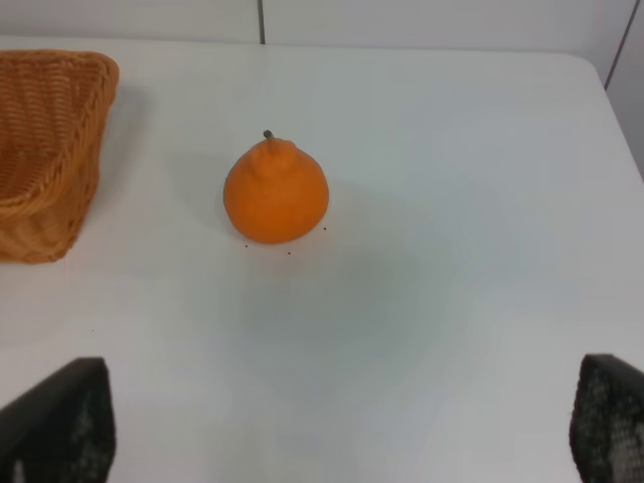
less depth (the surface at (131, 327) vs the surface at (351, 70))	surface at (131, 327)
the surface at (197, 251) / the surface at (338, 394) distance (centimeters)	17.3
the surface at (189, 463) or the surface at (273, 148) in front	surface at (189, 463)
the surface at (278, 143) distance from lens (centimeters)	45.3
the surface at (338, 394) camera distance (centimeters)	40.3
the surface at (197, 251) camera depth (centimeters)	49.5
